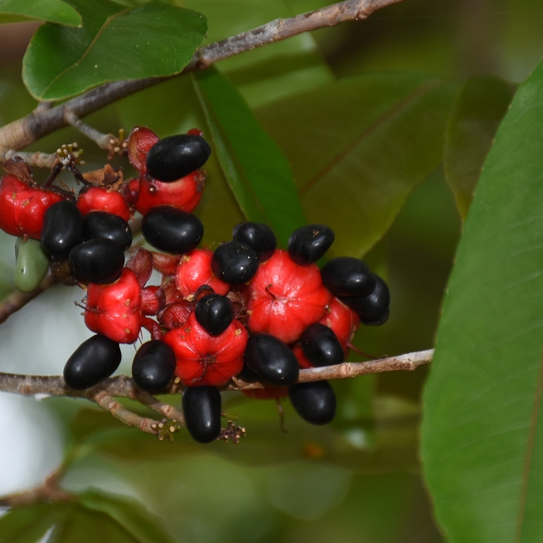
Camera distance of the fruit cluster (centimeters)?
26.2 cm, roughly.
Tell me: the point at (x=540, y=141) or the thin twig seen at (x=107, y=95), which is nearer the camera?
The point at (x=540, y=141) is in front.
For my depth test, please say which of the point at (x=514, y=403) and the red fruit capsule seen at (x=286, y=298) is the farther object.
The more distant is the red fruit capsule seen at (x=286, y=298).
